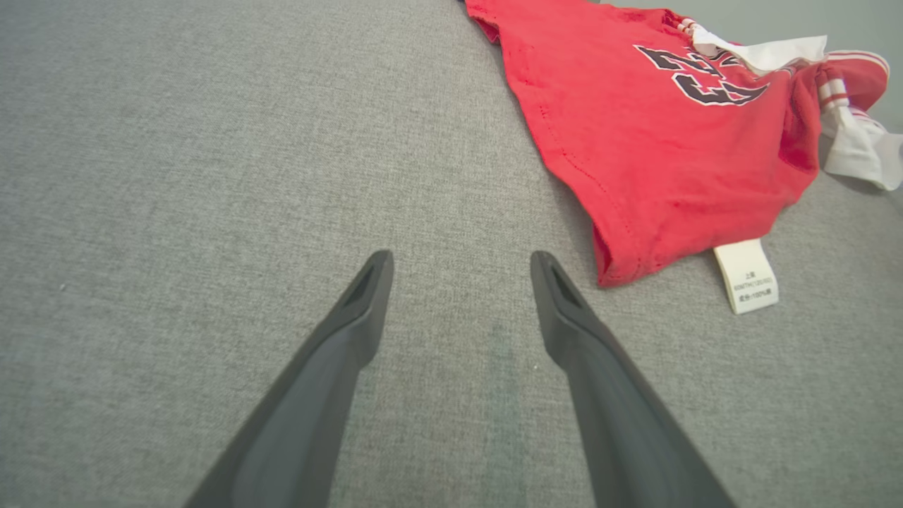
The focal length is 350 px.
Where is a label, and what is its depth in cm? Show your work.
Location: (746, 276)
Edge pixels: (737, 242), (758, 309)
Apparent size = sqrt((758 - 737)**2 + (309 - 242)**2) = 70 px
Physical size ~ 3.1 cm
Depth = focal length * physical size / apparent size = 350 * 3.1 / 70 = 15.5 cm
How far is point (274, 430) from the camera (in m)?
0.059
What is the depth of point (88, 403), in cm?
10.0
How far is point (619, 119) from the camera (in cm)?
20.6
